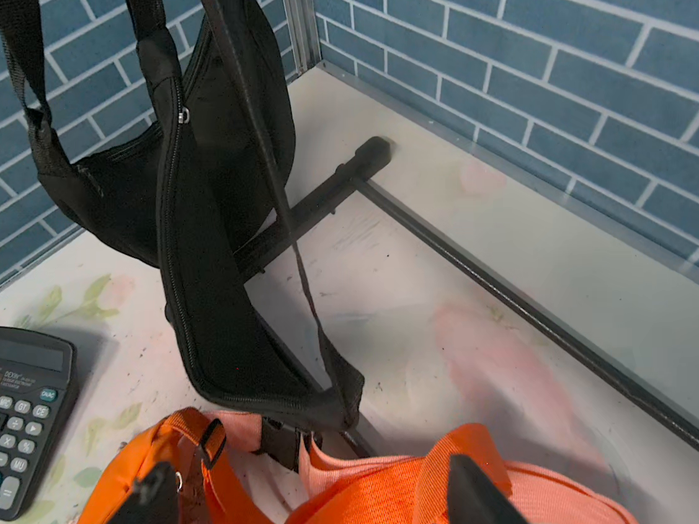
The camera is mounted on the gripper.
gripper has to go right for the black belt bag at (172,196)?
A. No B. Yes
A
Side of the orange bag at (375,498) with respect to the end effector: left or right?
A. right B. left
A
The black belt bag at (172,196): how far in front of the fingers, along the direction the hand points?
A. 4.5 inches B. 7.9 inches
B
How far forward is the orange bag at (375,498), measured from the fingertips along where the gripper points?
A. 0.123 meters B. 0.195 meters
A
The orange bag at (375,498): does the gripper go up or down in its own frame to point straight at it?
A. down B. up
A
